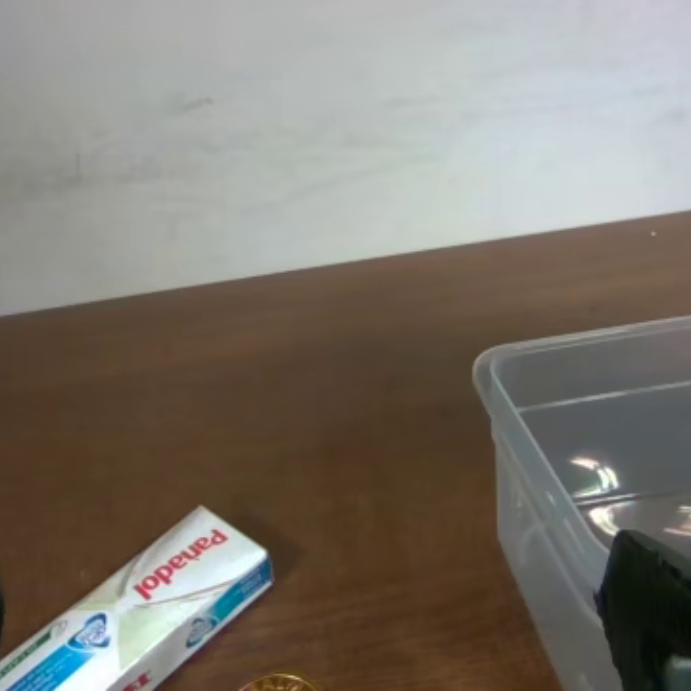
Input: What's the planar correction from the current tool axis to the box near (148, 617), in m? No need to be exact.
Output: left 0.07 m, down 0.14 m
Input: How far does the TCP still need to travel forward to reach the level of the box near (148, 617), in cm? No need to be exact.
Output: roughly 11 cm
